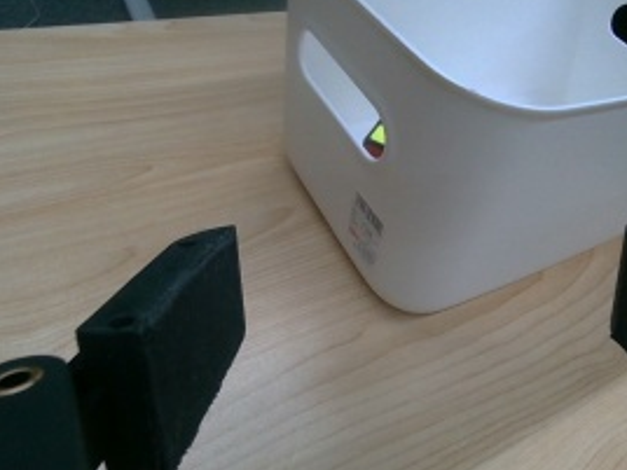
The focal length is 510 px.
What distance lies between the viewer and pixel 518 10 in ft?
1.187

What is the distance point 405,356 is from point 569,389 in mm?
91

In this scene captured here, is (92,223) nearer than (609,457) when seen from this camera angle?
No

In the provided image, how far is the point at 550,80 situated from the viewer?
0.399 meters

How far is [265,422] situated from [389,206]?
0.368 feet

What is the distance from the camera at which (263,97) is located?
0.392m

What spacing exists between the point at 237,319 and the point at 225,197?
23.1cm

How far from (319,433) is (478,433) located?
0.253 feet

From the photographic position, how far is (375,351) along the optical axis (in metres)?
0.262

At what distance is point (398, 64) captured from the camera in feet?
0.594

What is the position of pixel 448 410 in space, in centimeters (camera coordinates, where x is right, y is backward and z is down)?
(6.7, -24.5, 8.7)

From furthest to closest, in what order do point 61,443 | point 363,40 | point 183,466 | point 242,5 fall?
point 242,5, point 183,466, point 363,40, point 61,443

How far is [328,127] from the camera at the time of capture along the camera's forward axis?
0.253 m

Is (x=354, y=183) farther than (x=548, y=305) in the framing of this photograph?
No

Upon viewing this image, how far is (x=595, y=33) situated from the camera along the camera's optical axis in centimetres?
36.0

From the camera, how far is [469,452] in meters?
0.232

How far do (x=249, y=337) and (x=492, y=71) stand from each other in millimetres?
290

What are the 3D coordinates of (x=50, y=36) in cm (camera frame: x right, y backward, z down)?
(-19.7, -40.6, -15.1)

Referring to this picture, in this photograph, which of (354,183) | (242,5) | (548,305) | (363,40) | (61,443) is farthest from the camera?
(242,5)

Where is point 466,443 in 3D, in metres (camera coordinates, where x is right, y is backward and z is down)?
(0.073, -0.236, 0.100)

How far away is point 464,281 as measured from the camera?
25.0cm

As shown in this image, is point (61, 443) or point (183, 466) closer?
point (61, 443)

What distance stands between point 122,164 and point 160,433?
28.3cm
